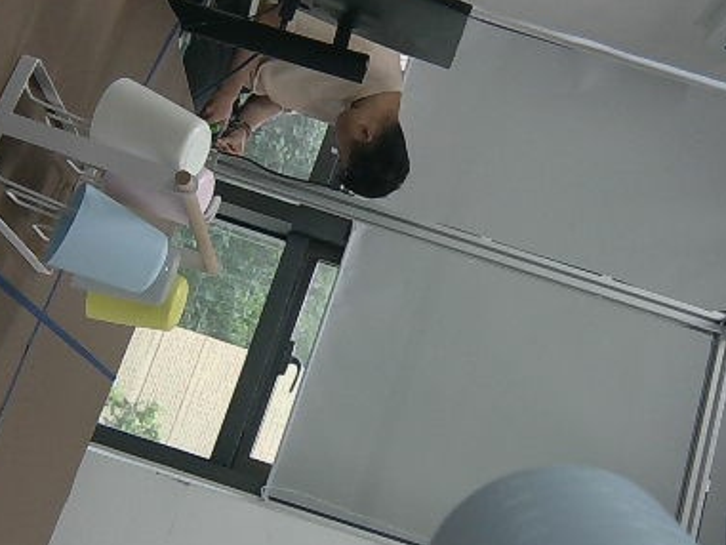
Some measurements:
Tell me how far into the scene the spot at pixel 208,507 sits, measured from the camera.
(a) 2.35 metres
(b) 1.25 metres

(a) 2.35 metres

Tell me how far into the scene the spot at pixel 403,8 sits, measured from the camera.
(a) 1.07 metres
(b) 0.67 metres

(a) 1.07 metres

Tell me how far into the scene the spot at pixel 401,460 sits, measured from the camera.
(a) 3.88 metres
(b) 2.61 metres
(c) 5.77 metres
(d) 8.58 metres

(b) 2.61 metres

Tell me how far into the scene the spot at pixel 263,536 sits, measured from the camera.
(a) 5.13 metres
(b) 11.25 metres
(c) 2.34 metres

(c) 2.34 metres

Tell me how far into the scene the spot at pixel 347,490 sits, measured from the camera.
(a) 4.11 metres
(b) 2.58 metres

(b) 2.58 metres

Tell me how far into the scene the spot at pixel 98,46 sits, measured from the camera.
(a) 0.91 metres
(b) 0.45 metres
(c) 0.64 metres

(a) 0.91 metres

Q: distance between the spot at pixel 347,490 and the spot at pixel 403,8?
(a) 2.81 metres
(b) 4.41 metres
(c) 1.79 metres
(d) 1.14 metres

(c) 1.79 metres

